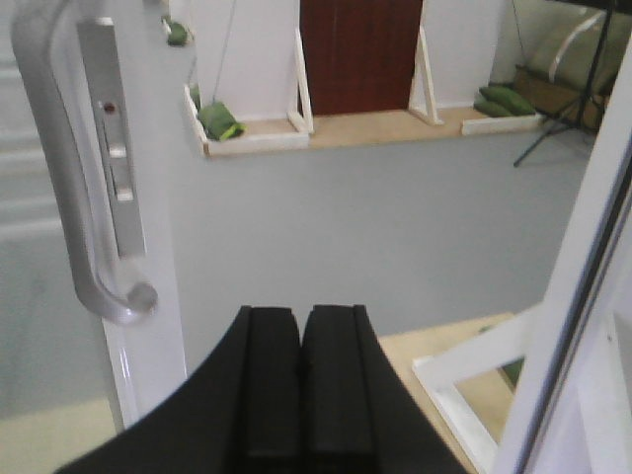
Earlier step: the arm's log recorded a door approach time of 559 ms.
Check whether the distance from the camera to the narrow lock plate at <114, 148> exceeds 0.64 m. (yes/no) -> No.
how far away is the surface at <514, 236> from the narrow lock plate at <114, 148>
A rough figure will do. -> 2.0 m.
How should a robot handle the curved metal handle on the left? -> Grip it firmly and move it smoothly.
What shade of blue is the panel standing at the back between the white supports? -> It isn't blue; it's dark reddish-brown.
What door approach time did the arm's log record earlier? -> The log recorded a door approach time of 559 ms.
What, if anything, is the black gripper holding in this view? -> The gripper doesn't appear to be holding anything.
